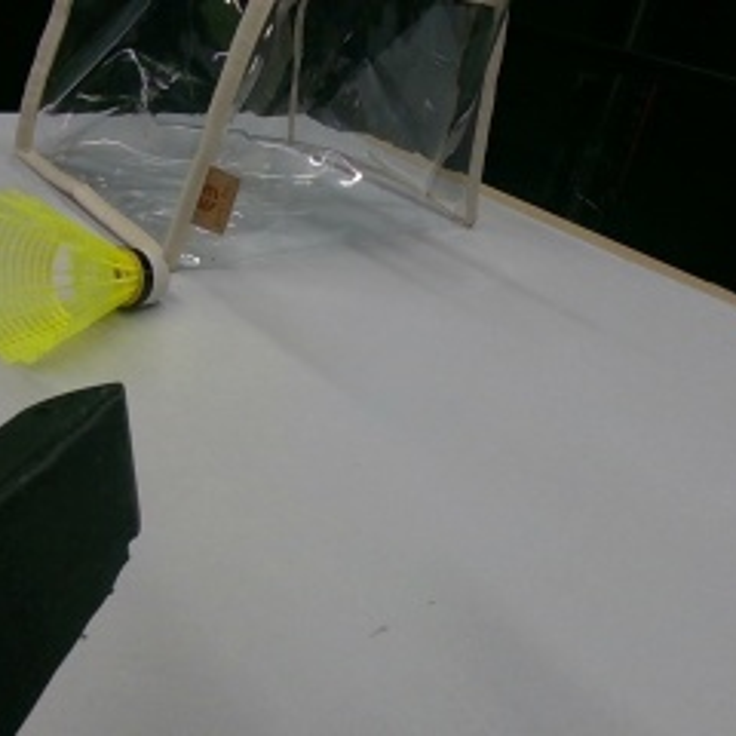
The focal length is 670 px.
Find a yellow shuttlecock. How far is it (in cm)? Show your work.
Location: (47, 277)
Endpoints: (15, 360), (78, 224)
Size in the image = sqrt((78 - 15)**2 + (360 - 224)**2) = 150 px
Physical size ~ 6.1 cm
Distance = focal length * physical size / size in the image = 670 * 6.1 / 150 = 27.2 cm
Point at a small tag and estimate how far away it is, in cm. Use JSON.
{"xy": [219, 191], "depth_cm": 34.4}
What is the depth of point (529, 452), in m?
0.270
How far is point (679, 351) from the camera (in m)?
0.378
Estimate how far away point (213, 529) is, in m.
0.206
